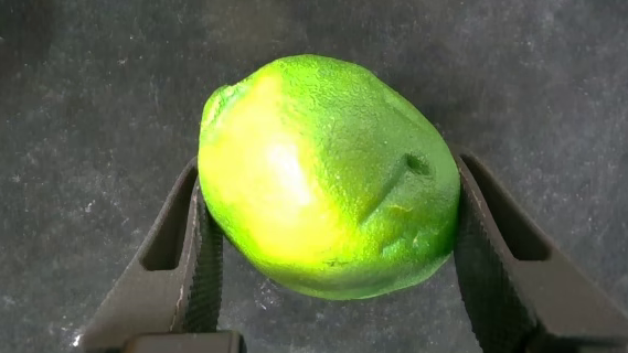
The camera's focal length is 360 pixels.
**What is the depth value of the green lime at column 329, row 175?
(A) 6 in
(B) 3 in**
B

**depth from camera for the surface at column 492, row 265
Round it.**
3 in

**Is the surface at column 613, row 177 nearer to the point the photo was taken from than the surface at column 274, row 118?
(A) Yes
(B) No**
B

**Is the surface at column 402, row 75 further away from the camera than the surface at column 229, row 227?
(A) Yes
(B) No**
A

**Depth estimate for the surface at column 232, row 239, please. Round it.**
4 in

**Along the viewing direction, how far away is the surface at column 380, row 179?
(A) 2 in
(B) 3 in**
B

**I want to know how far the surface at column 613, row 177 is from the green lime at column 329, row 175.
(A) 6 in
(B) 12 in**
A

